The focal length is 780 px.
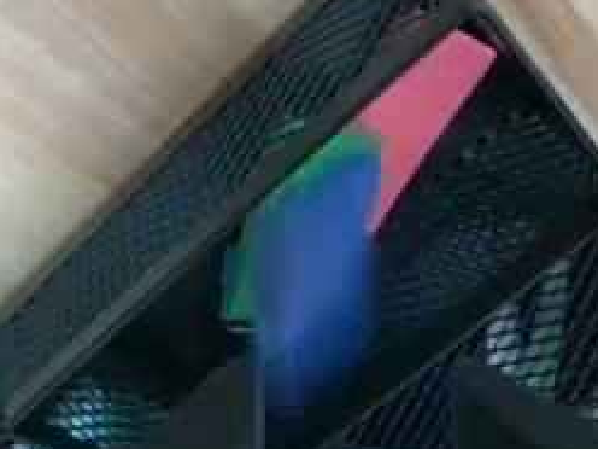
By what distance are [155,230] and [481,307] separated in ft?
0.209

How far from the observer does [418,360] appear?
161mm

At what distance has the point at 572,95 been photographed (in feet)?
0.540

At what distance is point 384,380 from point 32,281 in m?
0.076

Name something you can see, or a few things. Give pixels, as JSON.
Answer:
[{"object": "dark grey-black wire-mesh organizer tray", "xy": [546, 286]}]

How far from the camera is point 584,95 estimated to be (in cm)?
16.5

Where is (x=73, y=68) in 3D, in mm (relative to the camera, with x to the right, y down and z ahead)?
(-39, -27, 137)

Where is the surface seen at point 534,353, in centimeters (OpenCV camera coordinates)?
(4.4, 2.4, 14.7)

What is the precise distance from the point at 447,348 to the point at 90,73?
0.085 metres

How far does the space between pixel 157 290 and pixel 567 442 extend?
0.224 ft

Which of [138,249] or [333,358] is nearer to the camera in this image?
[138,249]

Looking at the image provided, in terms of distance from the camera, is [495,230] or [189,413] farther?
[495,230]

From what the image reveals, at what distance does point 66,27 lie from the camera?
0.133 meters

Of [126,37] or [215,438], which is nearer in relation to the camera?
[215,438]

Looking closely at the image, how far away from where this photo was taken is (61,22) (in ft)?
0.434

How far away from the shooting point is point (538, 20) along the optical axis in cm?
15.2

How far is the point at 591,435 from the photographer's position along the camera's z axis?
0.079 meters

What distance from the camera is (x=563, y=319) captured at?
5.76 inches
